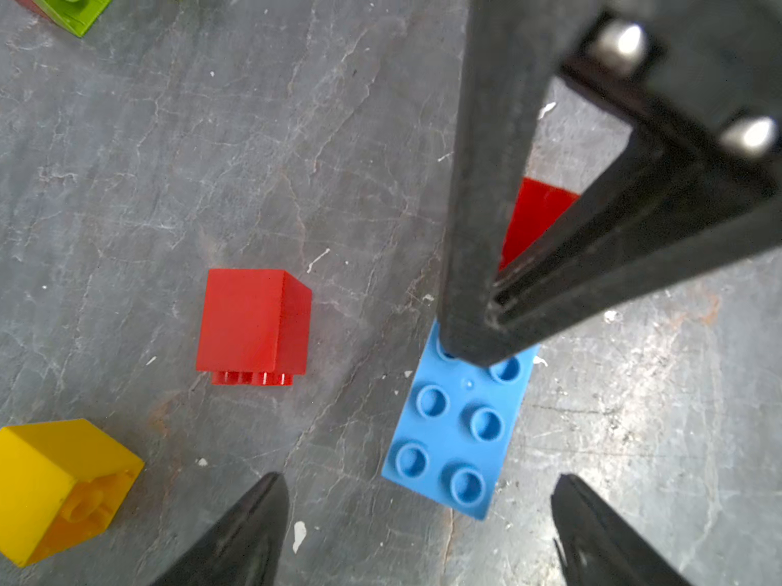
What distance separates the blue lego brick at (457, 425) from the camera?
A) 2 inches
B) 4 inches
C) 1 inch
B
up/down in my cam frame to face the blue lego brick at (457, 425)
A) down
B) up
B
